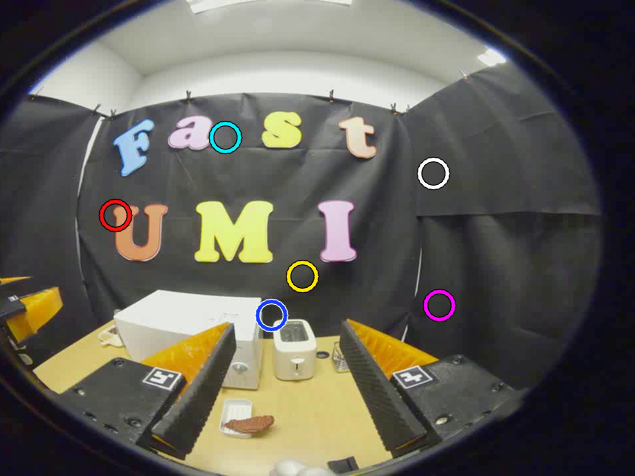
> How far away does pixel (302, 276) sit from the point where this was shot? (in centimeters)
About 95.1 centimetres.
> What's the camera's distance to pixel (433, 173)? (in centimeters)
About 89.2 centimetres.
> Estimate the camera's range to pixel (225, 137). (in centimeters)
About 87.5 centimetres.
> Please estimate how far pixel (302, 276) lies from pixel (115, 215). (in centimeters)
About 101.9 centimetres.
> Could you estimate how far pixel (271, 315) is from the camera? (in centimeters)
About 91.1 centimetres.
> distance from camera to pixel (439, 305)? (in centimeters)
About 82.0 centimetres.
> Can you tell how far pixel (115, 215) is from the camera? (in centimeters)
About 68.4 centimetres.
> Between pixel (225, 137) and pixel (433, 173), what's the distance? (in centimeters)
About 105.1 centimetres.
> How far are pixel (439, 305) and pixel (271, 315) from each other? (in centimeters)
About 79.6 centimetres.
